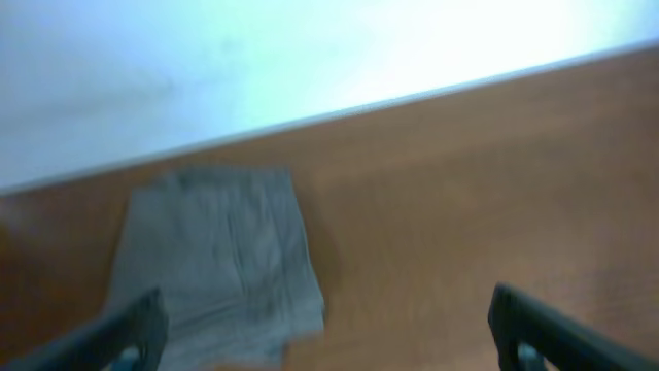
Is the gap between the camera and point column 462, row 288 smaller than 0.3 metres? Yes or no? No.
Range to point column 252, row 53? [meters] 0.499
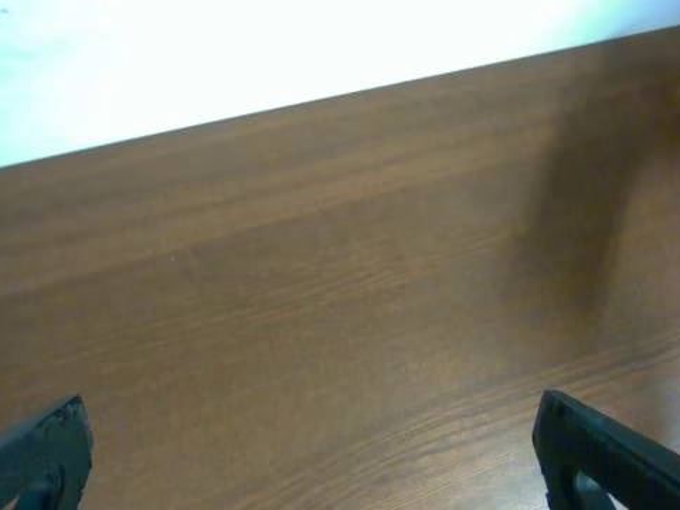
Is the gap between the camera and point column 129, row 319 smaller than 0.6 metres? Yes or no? Yes.
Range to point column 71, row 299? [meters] 0.428
